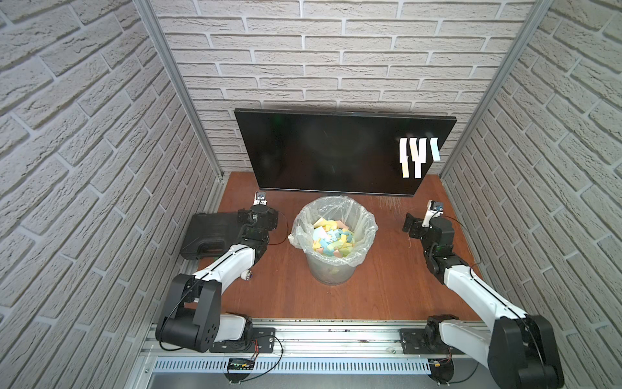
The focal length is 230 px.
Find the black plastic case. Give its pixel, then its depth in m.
(207, 232), 0.932 m
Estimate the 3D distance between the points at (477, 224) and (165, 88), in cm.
132.9
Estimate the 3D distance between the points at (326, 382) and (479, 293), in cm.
50.3
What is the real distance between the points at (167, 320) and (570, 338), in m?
0.985
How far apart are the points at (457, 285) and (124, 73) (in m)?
1.039
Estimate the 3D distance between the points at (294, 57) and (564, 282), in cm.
106.7
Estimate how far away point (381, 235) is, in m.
1.006
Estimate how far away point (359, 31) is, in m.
0.767
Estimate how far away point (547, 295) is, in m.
0.691
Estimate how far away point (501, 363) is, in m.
0.426
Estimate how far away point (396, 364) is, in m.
0.720
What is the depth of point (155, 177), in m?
0.781
